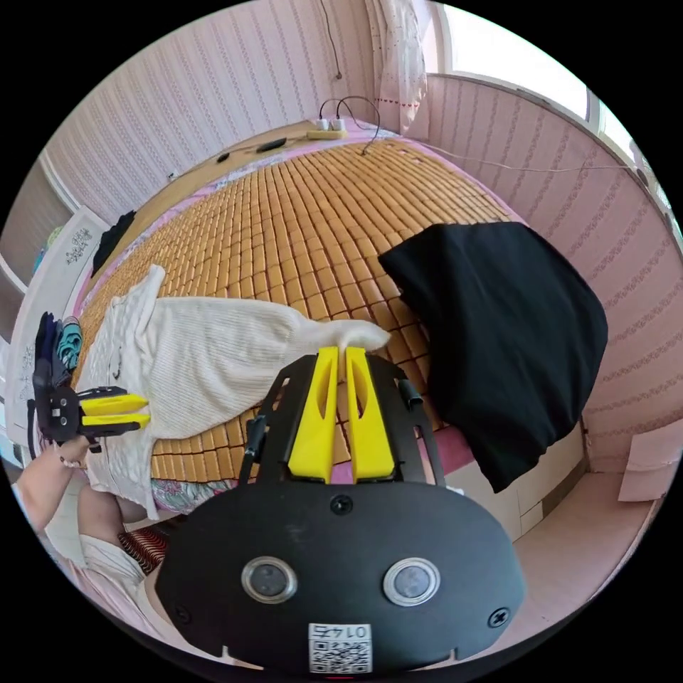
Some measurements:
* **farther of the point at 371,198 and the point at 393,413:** The point at 371,198.
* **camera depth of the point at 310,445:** 7 cm.
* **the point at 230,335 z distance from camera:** 29 cm.
